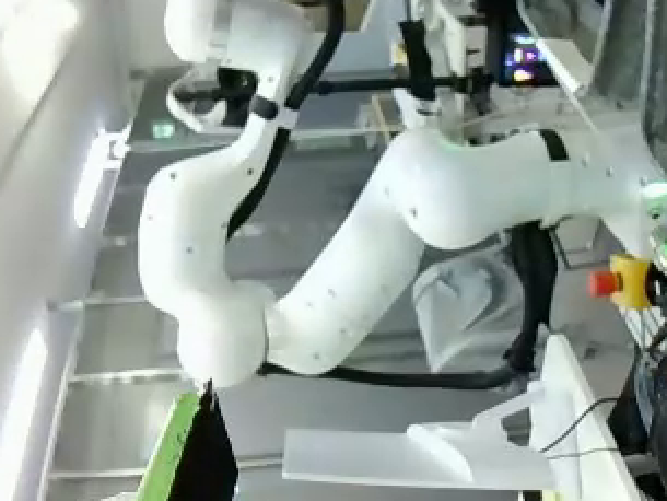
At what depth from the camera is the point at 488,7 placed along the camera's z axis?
6.524ft

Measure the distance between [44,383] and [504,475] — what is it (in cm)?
286.5

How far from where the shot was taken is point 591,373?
1.19m

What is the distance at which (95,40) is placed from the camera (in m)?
4.78

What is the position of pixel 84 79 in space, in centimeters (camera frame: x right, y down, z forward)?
(-148.9, -98.9, 449.5)

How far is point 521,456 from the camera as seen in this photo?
1.12 meters

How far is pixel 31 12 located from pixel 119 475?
222.1 centimetres

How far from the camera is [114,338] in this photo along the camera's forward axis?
4.00 meters

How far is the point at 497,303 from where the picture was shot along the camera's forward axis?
2825 mm

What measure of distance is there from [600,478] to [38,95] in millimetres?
3352

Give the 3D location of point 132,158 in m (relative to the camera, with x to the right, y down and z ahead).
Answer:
(-1.343, -0.597, 5.166)

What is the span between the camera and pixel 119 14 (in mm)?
5118

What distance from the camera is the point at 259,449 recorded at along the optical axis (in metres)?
3.62

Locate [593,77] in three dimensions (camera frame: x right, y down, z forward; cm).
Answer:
(22.7, -15.1, 66.2)

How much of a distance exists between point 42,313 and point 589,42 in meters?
3.27

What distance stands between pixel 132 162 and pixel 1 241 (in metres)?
1.98

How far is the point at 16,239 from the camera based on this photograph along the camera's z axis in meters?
3.38

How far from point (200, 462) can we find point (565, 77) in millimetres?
680
